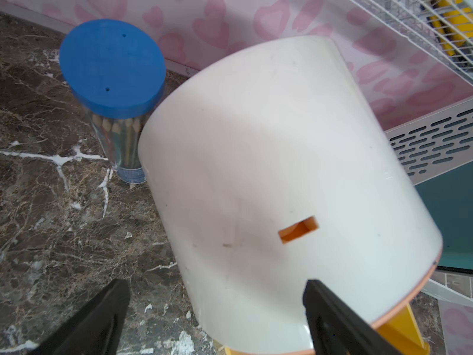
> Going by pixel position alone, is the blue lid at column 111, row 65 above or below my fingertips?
Above
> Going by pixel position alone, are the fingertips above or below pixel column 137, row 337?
Above
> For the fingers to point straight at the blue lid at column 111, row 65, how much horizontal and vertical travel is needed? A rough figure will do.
Left: 7 cm / up: 9 cm
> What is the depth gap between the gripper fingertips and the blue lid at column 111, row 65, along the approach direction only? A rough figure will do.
~9 cm
